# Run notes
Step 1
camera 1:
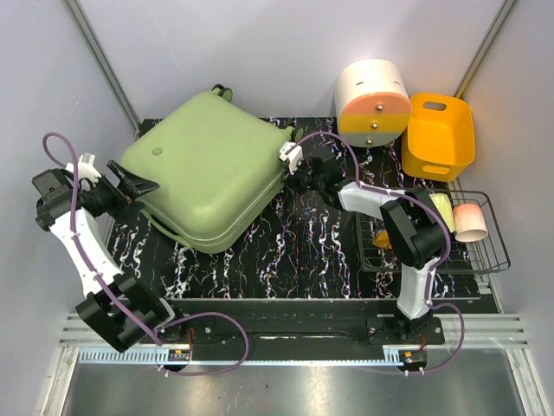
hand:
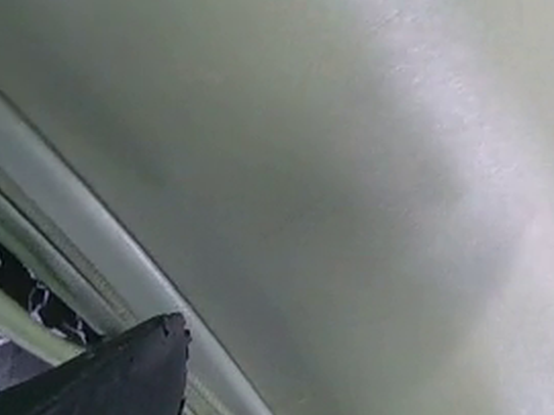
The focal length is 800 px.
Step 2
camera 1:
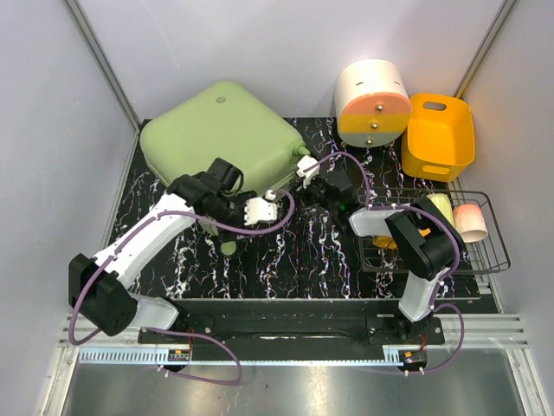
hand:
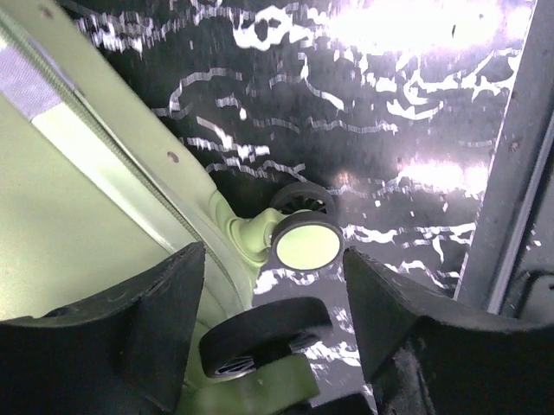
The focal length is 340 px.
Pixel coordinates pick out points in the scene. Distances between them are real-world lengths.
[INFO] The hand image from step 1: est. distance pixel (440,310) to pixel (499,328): 2 cm
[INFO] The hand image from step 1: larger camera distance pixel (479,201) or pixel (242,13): pixel (479,201)
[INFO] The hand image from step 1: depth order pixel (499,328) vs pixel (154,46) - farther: pixel (499,328)
